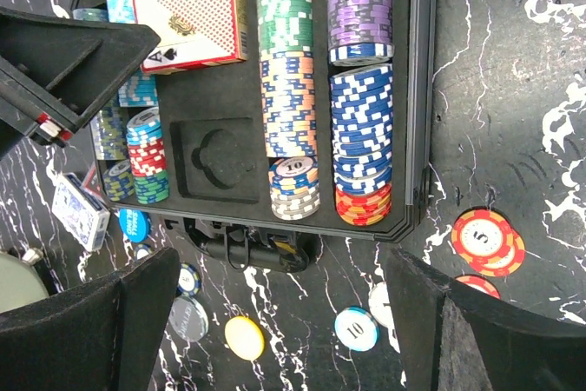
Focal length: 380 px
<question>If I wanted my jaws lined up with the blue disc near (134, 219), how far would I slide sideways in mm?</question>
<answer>left 191</answer>
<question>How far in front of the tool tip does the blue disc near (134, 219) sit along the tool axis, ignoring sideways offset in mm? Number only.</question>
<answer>208</answer>
